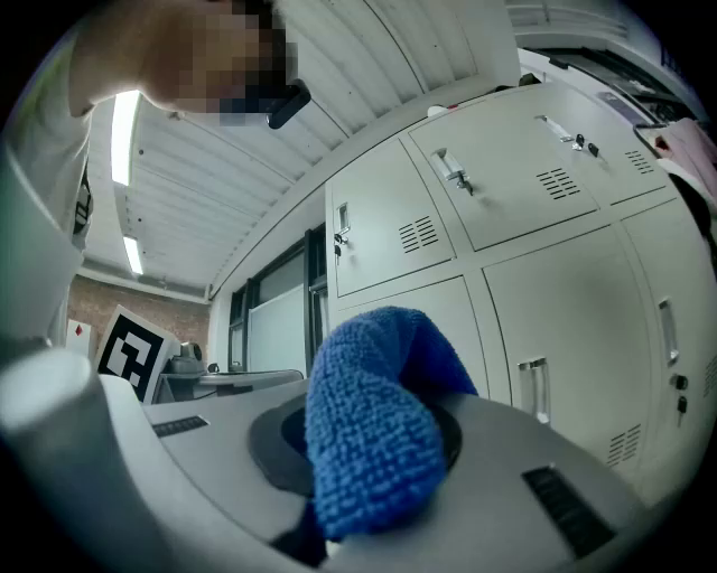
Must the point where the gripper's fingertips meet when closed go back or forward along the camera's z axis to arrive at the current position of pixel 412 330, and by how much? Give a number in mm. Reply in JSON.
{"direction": "back", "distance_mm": 34}

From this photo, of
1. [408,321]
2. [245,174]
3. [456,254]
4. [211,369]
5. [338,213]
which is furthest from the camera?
[211,369]

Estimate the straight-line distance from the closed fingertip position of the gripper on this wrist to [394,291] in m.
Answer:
0.219

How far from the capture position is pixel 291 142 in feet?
3.865

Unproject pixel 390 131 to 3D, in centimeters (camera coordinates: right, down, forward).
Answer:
(23.3, -118.9, 101.7)

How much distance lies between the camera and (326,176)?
51.44 inches

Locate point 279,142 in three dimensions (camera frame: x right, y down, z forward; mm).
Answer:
(-711, -1276, 1146)

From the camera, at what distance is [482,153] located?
25.4cm

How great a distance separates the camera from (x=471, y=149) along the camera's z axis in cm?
27.0

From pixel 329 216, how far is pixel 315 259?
4.276ft

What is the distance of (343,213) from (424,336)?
1.475ft

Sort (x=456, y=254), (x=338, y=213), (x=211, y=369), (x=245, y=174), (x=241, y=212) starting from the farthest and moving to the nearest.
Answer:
(x=211, y=369)
(x=241, y=212)
(x=245, y=174)
(x=338, y=213)
(x=456, y=254)

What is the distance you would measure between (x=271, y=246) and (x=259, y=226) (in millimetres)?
314

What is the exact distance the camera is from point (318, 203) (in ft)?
4.992

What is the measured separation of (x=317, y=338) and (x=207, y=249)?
2.450 meters

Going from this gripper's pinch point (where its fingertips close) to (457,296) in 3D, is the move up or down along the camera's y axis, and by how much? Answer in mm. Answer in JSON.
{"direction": "up", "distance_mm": 38}

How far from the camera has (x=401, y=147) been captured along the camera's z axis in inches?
15.22

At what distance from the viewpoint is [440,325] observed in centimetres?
24.9

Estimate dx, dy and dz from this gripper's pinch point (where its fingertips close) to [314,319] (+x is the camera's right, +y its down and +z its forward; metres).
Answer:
(-0.394, 0.237, 1.335)

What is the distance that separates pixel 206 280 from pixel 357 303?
4.299 m

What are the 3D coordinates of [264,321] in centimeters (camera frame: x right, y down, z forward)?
(-137.4, 51.1, 223.8)

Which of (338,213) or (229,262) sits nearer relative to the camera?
(338,213)

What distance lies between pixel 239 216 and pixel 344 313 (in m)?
2.289

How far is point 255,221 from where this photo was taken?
6.391 ft

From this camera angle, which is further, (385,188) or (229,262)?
(229,262)

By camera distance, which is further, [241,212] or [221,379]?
[241,212]

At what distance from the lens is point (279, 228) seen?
178.5cm
